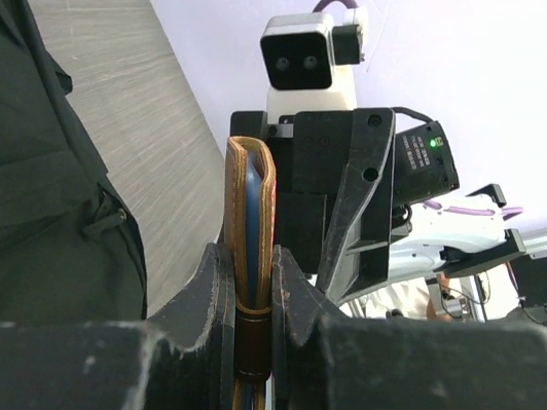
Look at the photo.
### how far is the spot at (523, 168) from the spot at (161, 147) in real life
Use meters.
0.638 m

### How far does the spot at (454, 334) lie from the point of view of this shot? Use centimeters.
3.5 cm

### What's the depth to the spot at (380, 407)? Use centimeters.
3.1 cm

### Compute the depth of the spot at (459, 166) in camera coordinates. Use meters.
0.756 m

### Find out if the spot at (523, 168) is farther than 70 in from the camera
no

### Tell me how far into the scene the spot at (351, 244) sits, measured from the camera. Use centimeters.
20.8 cm

